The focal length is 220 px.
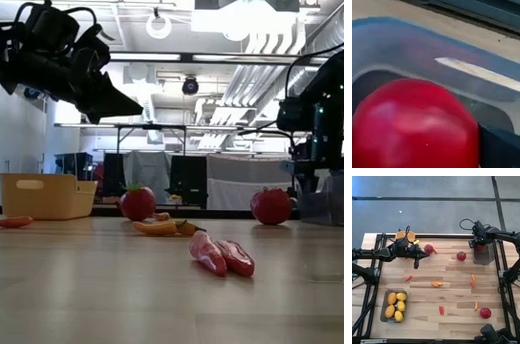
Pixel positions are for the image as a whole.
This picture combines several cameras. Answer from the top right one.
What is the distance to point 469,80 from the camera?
15.7 centimetres

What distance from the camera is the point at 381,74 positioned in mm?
141

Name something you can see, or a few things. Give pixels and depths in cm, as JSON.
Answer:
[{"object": "round red fruit", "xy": [413, 139], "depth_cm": 8.6}]

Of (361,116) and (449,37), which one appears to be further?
(449,37)

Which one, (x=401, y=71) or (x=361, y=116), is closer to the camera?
(x=361, y=116)

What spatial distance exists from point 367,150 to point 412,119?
0.86 inches

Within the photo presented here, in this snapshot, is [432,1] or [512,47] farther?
[512,47]

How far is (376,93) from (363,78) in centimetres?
4.8

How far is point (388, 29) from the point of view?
5.46 inches

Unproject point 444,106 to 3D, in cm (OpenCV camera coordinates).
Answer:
(0.3, 1.0, 9.5)

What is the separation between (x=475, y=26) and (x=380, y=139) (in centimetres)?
10.7

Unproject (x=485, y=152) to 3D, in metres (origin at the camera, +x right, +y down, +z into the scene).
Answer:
(0.020, 0.029, 0.097)

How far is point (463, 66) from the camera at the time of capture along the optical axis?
155mm

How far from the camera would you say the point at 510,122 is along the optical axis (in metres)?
0.168

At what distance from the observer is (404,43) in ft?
0.469

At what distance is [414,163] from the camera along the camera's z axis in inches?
3.35

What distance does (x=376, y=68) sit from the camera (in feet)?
0.458
